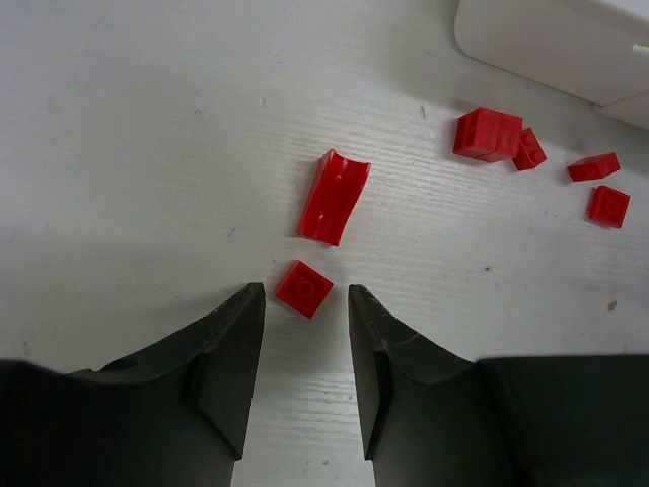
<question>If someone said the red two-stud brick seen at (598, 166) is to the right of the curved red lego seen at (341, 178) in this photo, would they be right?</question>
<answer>yes</answer>
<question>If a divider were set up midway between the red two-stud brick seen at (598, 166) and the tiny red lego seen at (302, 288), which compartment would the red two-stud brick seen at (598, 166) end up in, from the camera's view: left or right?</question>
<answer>right</answer>
